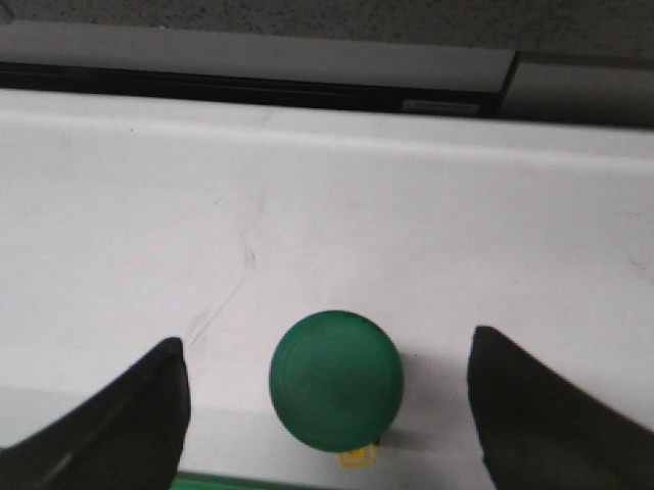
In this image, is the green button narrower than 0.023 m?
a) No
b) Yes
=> a
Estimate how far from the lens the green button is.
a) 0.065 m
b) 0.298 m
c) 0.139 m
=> c
